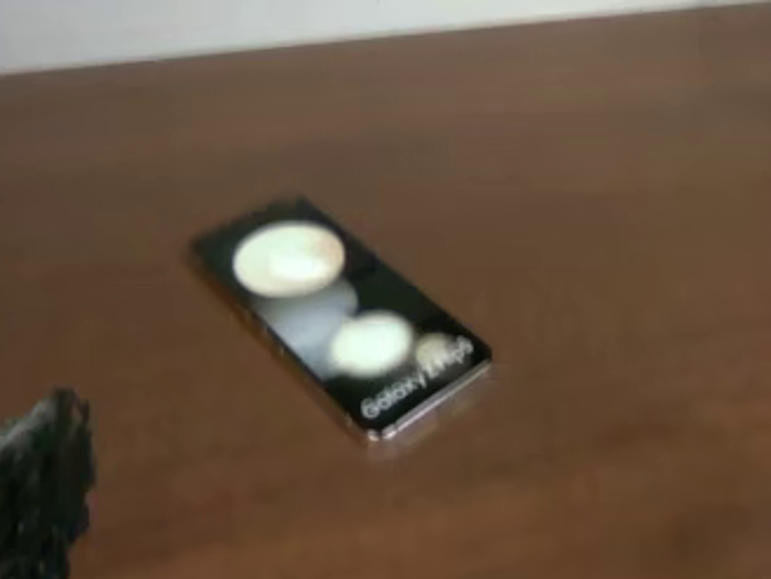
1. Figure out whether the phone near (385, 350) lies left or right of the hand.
Hmm, left.
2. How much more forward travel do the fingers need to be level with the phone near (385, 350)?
Estimated 0.202 m.
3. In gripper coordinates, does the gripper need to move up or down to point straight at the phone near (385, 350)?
It's down.
